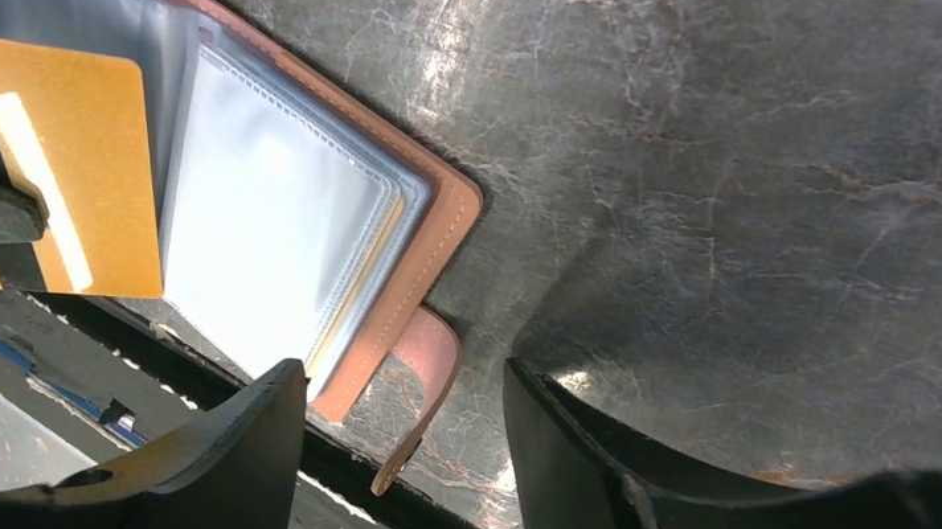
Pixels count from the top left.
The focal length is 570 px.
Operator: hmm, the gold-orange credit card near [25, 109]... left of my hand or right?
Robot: That's left.
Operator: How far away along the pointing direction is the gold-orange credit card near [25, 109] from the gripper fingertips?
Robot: Approx. 3.9 centimetres.
